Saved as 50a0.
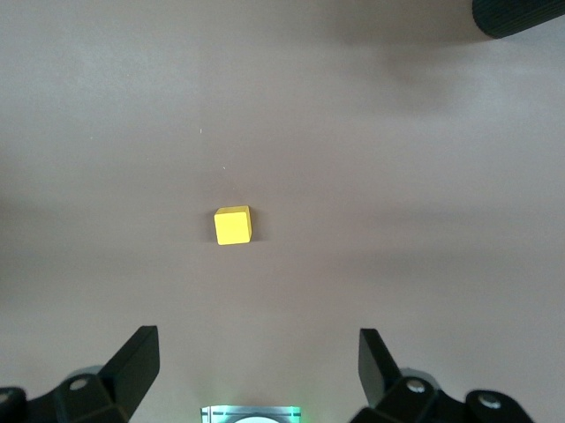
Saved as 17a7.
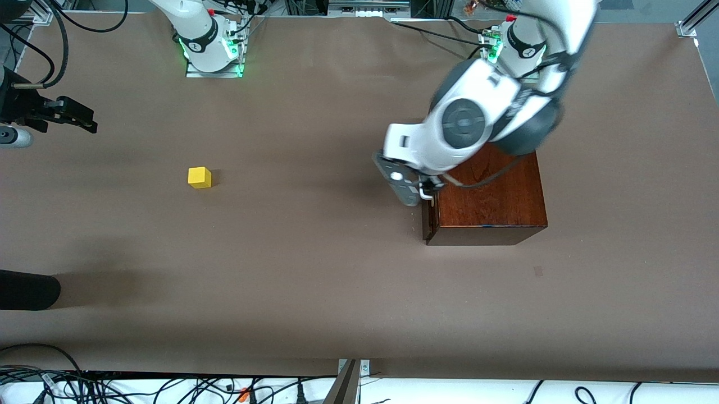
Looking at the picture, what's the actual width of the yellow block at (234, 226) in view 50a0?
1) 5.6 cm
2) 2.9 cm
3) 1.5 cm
1
